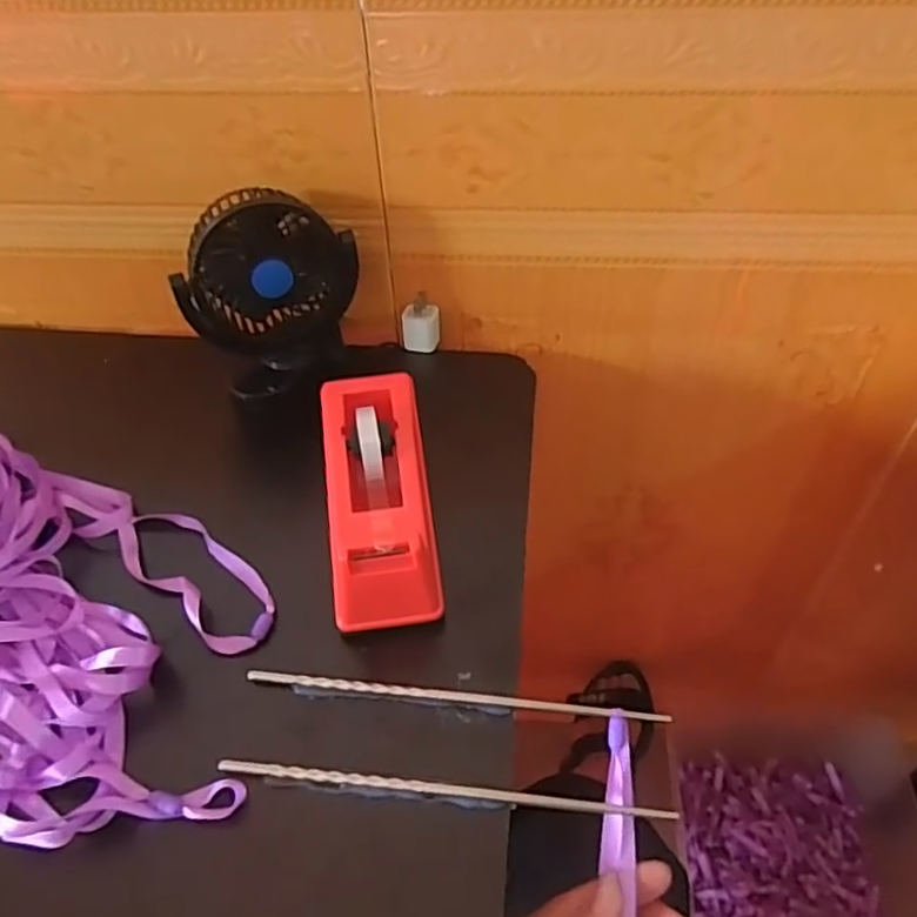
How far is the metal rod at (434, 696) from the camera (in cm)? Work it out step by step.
Edges: (247, 677), (672, 720)
Actual span ≈ 22.6 cm
Apparent span = √((672 - 247)² + (720 - 677)²) = 427 px
Focal length ≈ 750 px
Depth = focal length × actual span / apparent span = 750 × 22.6 / 427 = 39.7 cm
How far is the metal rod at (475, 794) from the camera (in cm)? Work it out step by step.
Edges: (217, 765), (678, 817)
Actual span ≈ 22.6 cm
Apparent span = √((678 - 217)² + (817 - 765)²) = 464 px
Depth = focal length × actual span / apparent span = 750 × 22.6 / 464 = 36.5 cm
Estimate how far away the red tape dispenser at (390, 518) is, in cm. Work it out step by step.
Edges: (361, 376), (391, 627)
Actual span ≈ 15.2 cm
Apparent span = √((391 - 361)² + (627 - 376)²) = 253 px
Depth = focal length × actual span / apparent span = 750 × 15.2 / 253 = 45.1 cm
